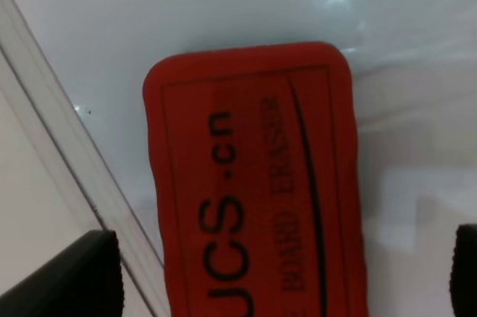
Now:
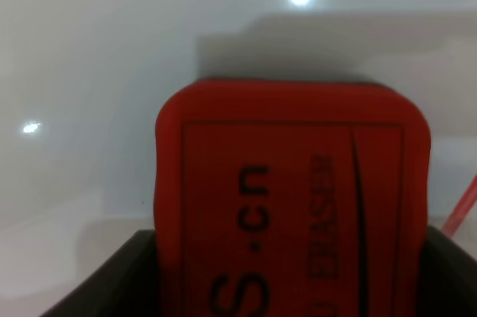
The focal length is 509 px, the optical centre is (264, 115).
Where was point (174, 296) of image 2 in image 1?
moved
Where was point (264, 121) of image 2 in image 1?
moved
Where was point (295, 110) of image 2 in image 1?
moved
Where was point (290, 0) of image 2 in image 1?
out of view
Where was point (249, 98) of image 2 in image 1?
moved
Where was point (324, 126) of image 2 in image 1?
moved
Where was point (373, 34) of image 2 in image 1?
out of view
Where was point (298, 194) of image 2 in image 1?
moved
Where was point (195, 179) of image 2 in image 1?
moved
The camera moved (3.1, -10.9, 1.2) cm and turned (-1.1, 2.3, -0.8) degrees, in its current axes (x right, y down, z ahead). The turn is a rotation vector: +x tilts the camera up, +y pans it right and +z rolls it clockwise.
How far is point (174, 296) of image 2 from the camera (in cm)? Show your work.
Match in image 1: it moved, so can't triangulate
Estimated depth ≈ 9.7 cm
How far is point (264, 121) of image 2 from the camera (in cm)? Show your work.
Match in image 1: it moved, so can't triangulate
Estimated depth ≈ 9.6 cm
